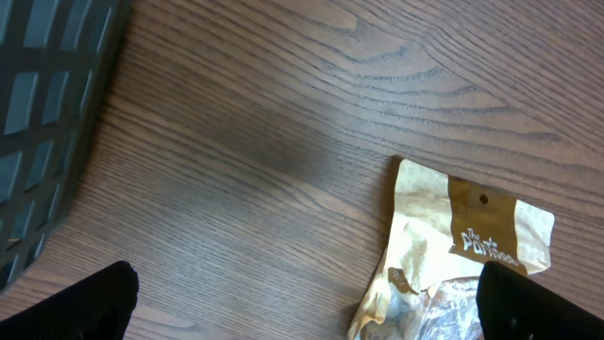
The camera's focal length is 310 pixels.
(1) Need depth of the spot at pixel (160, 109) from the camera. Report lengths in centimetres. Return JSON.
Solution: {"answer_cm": 22}
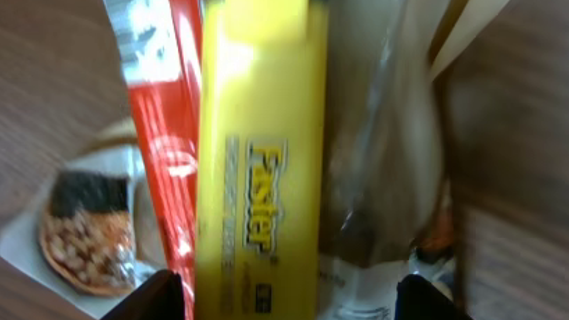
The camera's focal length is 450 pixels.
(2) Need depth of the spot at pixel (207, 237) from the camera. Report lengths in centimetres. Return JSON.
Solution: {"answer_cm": 9}
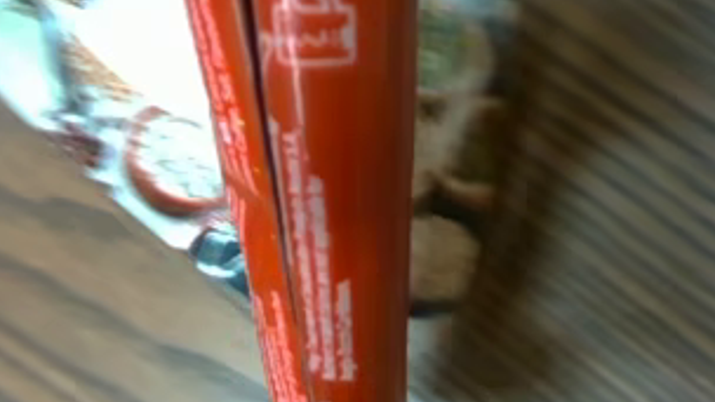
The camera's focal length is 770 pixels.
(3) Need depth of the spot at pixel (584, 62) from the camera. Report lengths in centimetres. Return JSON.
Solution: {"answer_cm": 12}
